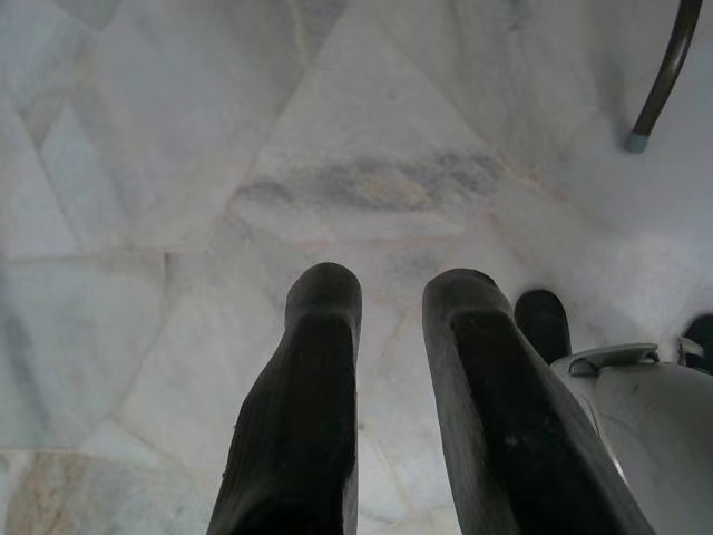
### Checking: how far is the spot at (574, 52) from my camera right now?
57.1 centimetres

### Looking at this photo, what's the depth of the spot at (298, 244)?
62.0 centimetres

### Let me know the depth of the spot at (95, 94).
66.2 centimetres

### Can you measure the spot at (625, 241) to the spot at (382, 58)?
39.2 centimetres

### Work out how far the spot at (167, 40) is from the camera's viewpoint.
64.2 centimetres

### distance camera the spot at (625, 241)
56.6 centimetres

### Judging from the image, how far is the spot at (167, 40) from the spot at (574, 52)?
55.3 centimetres

